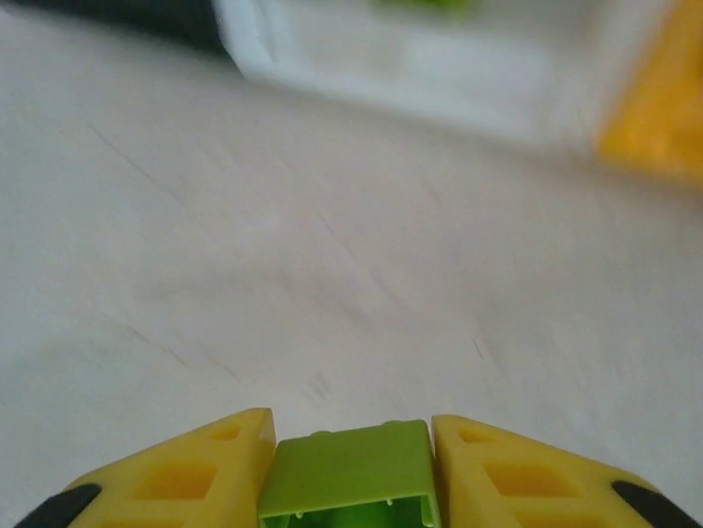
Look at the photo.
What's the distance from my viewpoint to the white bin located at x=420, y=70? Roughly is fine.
It's about 0.13 metres away.
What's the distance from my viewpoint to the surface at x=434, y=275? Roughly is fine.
It's about 0.17 metres away.
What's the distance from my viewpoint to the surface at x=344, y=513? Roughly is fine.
It's about 0.08 metres away.
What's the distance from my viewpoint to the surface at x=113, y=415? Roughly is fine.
It's about 0.21 metres away.
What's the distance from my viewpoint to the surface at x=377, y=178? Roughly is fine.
It's about 0.18 metres away.
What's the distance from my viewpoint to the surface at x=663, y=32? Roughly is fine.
It's about 0.10 metres away.
